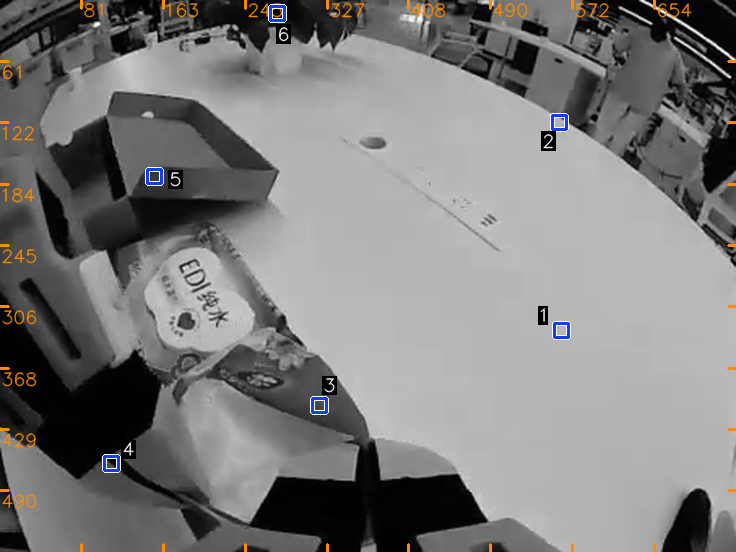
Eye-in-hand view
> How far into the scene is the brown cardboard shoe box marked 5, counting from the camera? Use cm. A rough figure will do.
24 centimetres
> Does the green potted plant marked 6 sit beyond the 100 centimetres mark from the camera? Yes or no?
No
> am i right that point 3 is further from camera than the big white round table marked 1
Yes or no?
No
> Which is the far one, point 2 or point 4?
Point 2
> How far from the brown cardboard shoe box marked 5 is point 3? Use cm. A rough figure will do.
24 centimetres
